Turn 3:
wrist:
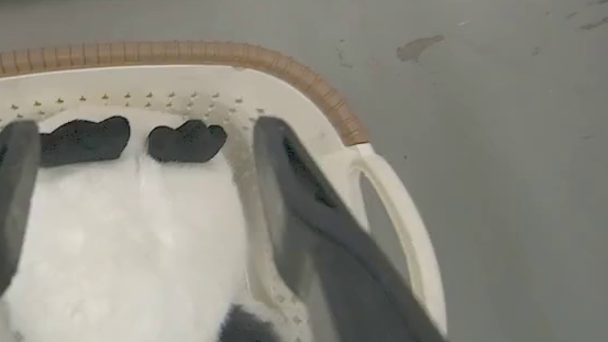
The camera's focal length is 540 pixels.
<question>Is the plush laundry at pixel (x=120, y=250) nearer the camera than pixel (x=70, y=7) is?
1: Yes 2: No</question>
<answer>1</answer>
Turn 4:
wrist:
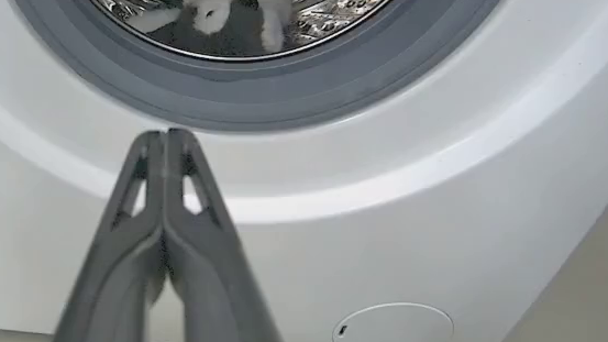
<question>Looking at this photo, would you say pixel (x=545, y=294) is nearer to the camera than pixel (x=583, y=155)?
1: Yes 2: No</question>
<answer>2</answer>
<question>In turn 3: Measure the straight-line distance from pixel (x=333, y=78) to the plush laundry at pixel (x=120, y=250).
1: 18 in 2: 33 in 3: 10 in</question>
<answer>3</answer>
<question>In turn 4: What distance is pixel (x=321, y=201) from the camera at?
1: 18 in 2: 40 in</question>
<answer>1</answer>
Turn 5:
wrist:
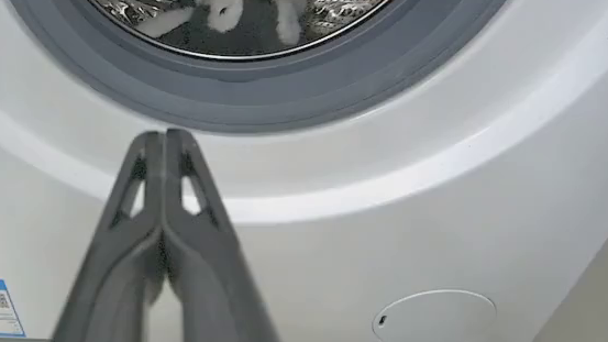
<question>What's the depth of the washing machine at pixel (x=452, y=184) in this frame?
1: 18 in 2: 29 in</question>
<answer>1</answer>
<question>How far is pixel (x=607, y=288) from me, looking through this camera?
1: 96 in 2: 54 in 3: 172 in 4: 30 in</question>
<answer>4</answer>
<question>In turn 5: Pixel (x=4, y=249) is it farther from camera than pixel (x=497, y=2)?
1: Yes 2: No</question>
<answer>1</answer>
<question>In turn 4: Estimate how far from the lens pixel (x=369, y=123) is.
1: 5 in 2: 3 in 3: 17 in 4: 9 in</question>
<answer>3</answer>
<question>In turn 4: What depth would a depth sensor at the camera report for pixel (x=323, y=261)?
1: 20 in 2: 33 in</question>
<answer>1</answer>
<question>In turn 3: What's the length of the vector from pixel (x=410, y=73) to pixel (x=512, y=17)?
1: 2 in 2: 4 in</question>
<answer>2</answer>
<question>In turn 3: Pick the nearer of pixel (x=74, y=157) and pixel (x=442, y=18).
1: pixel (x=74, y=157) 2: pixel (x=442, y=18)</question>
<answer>1</answer>
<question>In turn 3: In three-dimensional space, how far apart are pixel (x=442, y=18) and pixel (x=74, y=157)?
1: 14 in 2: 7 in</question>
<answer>1</answer>
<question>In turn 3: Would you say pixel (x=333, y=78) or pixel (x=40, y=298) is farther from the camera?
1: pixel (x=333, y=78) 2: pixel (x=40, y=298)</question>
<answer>1</answer>
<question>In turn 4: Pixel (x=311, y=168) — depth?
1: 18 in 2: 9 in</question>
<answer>1</answer>
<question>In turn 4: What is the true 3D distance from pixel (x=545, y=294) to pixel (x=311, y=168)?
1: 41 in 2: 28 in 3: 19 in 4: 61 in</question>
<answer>3</answer>
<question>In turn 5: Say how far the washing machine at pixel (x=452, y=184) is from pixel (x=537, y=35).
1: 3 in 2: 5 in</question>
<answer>2</answer>
